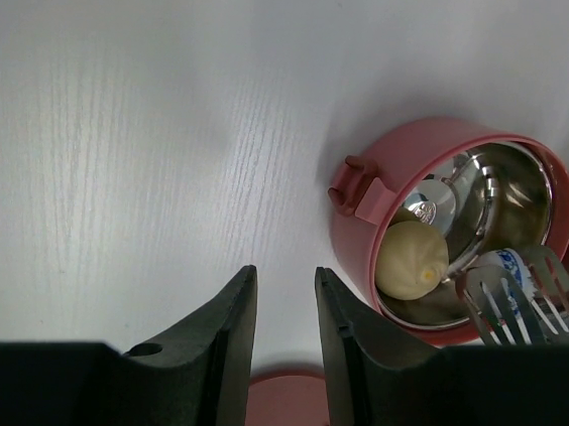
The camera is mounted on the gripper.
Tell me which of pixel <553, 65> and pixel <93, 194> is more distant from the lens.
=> pixel <553, 65>
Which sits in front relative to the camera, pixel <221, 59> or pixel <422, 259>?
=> pixel <221, 59>
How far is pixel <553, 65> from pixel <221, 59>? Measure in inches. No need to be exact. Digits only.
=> 9
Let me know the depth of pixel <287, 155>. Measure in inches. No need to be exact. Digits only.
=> 10
